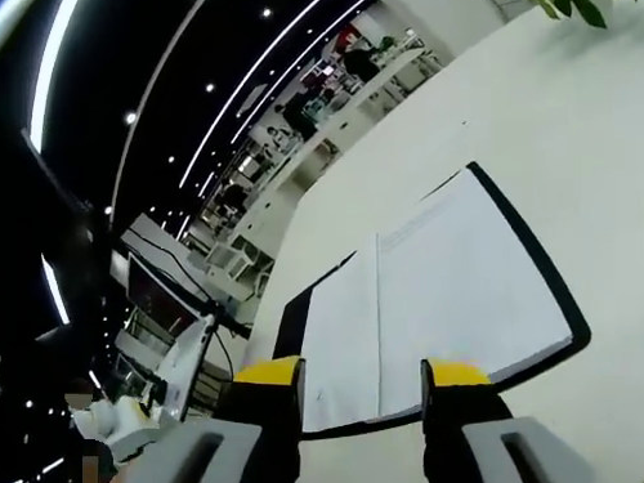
> Which is the more distant of the folder located at column 450, row 290 and the spot at pixel column 553, row 259?
folder located at column 450, row 290
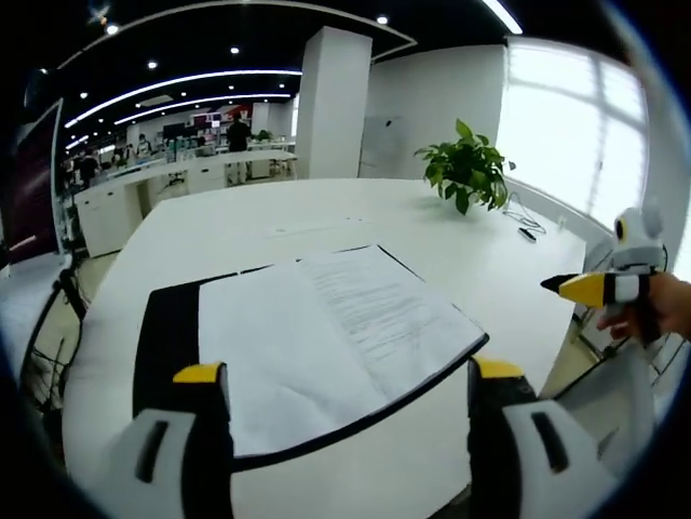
> Which is the more distant of the spot at pixel column 489, row 245 and the white column located at column 336, row 103?
white column located at column 336, row 103
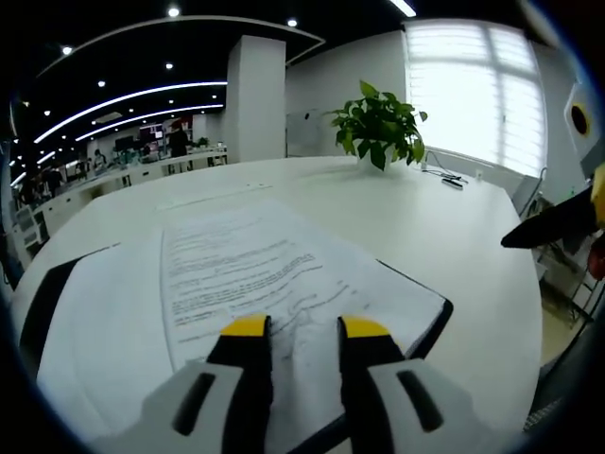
> Which is the more distant of the printed page located at column 246, row 265 and the spot at pixel column 180, row 113?
spot at pixel column 180, row 113
